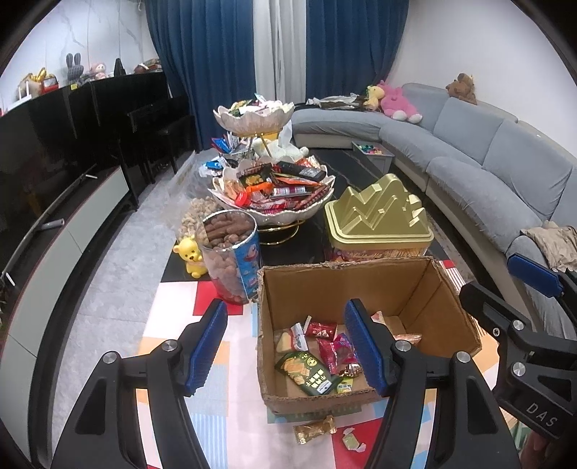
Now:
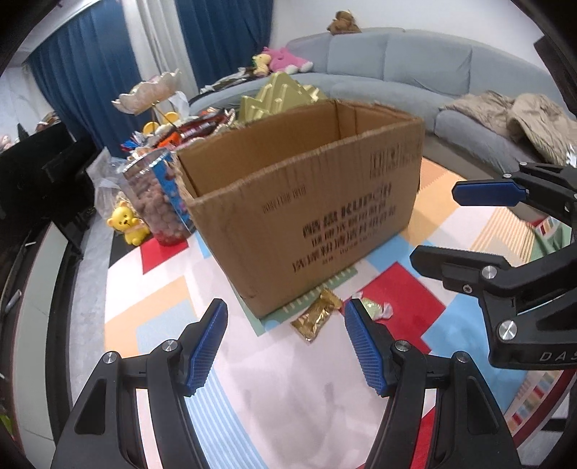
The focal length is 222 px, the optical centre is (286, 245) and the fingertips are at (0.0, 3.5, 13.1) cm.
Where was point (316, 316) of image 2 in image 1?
[312, 431]
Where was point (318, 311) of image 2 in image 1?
[316, 429]
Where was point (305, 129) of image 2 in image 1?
[391, 280]
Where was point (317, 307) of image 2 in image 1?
[317, 426]
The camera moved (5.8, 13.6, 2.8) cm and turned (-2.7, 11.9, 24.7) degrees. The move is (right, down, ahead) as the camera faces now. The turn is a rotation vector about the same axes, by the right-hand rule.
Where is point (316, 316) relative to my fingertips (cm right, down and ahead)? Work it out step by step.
In image 1: (312, 431)
Lens distortion: too large to triangulate
Depth by eye: about 20.8 cm
Right of the camera: about 3.0 cm
Down from the camera: about 6.9 cm
From the fingertips = (right, down, depth) - fingertips = (3.0, 6.9, 20.8) - (0.0, 3.5, 13.1) = (3.0, 3.4, 7.7) cm
Between the fingers? no
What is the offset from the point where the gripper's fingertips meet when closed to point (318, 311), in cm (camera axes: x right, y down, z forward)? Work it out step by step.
In image 1: (316, 429)
Lens distortion: too large to triangulate
Depth by eye: about 21.0 cm
Right of the camera: about 3.2 cm
Down from the camera: about 6.5 cm
From the fingertips = (right, down, depth) - fingertips = (3.2, 6.5, 21.0) - (0.0, 3.5, 13.1) = (3.2, 3.0, 7.9) cm
Between the fingers? no
